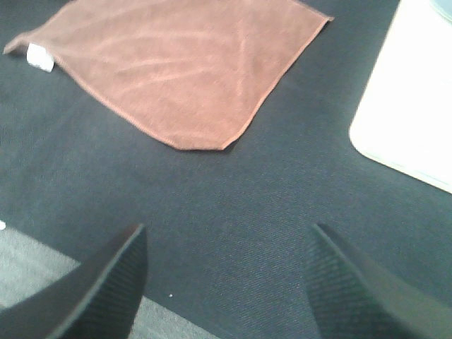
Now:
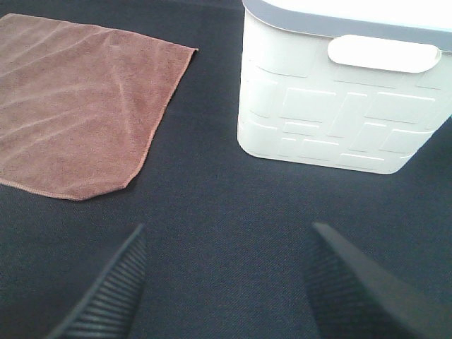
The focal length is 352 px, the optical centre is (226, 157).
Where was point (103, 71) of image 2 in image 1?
[229, 23]
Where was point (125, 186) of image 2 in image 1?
[223, 148]
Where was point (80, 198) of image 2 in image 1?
[180, 148]
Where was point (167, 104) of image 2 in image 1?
[283, 73]
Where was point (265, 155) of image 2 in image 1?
[377, 157]
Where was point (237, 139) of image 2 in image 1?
[349, 131]
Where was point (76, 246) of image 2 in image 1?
[167, 191]
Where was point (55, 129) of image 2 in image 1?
[172, 73]
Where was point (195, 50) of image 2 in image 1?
[328, 20]
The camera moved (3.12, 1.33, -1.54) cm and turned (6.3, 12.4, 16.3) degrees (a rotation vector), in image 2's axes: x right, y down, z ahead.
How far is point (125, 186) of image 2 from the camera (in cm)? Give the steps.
Same point in image 1: (223, 148)
Lens distortion: small
Corrected for the turn = (223, 148) rotated by (-6.3, -12.4, -16.3) degrees = (149, 199)
Disparity in x = 149 - 125 = 24 px
Pixels from centre = 149 - 226 = -77 px
Depth = (focal length * move right - pixels from centre * move ahead) / disparity = (352 * 3.12 - (-77) * (-1.54)) / 24 = (1098.24 - 118.58) / 24 = 979.66 / 24 = 40.8 cm
